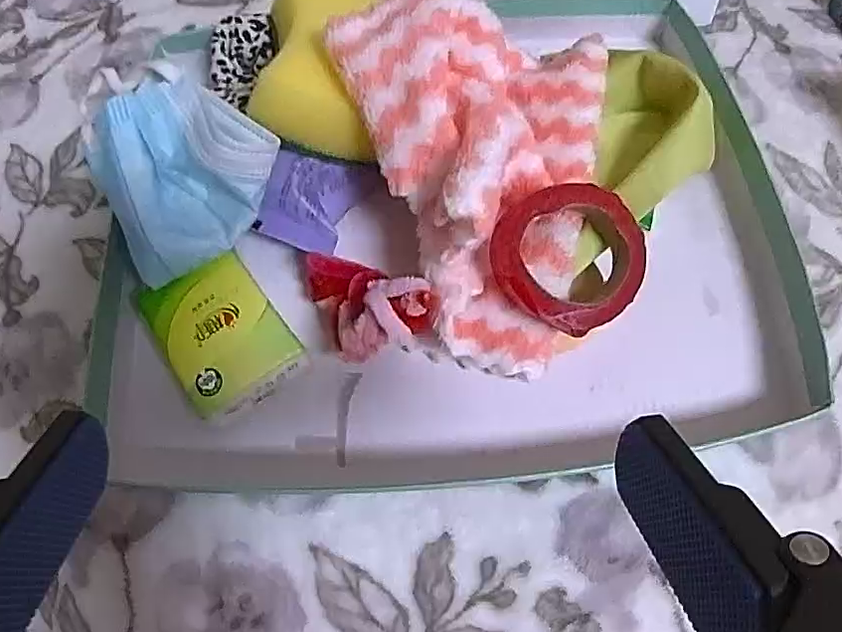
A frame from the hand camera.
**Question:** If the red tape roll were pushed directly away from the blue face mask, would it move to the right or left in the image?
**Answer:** right

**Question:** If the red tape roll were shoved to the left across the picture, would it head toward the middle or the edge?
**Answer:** the middle

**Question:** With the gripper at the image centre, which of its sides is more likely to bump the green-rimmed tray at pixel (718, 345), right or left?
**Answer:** right

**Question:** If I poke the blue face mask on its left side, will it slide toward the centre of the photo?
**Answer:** yes

